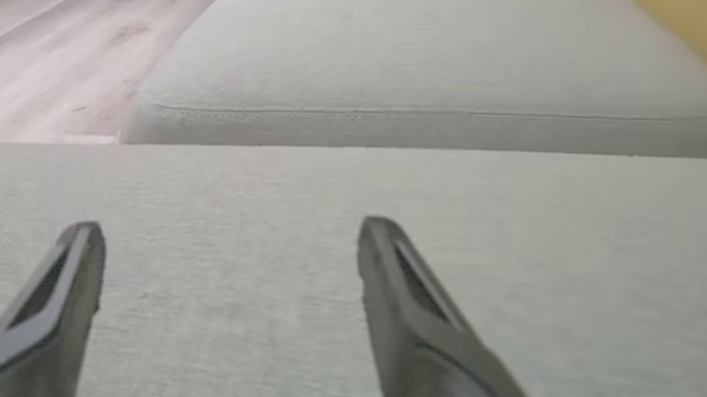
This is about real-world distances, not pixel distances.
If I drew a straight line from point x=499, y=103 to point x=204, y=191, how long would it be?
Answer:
about 0.311 m
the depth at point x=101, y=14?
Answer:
about 2.155 m
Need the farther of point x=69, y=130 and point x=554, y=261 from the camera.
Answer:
point x=69, y=130
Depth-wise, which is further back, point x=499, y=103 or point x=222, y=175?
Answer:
point x=499, y=103
